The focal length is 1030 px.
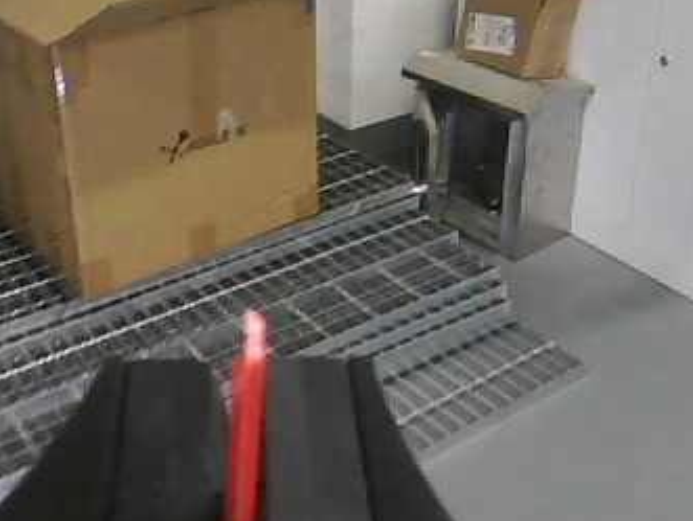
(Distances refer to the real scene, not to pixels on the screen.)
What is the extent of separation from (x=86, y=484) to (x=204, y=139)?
1582 millimetres

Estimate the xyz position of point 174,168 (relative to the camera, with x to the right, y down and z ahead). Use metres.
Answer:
(-0.274, -0.147, 1.632)

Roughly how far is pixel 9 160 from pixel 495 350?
91.2 centimetres

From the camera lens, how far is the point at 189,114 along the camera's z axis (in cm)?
160.4

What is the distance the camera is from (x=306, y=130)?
1.782 meters

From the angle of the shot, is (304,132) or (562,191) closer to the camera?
(304,132)

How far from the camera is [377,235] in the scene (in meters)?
1.936

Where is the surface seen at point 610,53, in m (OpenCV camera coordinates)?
(0.509, -0.404, 2.044)

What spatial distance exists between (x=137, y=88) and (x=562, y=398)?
2.878 ft

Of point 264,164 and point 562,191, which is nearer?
point 264,164

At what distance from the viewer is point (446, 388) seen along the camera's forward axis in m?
1.794

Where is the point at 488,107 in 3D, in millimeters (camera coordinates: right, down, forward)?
(279, -301, 2048)

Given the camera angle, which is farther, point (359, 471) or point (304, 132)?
point (304, 132)

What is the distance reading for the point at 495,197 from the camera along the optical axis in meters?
2.168

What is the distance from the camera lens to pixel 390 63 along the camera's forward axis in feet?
8.005

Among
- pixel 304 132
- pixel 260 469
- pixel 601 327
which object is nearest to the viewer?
pixel 260 469

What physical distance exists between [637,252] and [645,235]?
0.159ft

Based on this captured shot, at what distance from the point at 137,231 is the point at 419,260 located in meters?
0.543

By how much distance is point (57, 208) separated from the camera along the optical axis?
1.591m

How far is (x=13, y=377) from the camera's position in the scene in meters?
1.548

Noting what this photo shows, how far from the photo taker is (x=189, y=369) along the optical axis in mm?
112

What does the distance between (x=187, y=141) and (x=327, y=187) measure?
439 mm

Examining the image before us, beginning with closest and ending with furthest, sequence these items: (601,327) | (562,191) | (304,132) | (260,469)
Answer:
(260,469) → (304,132) → (601,327) → (562,191)
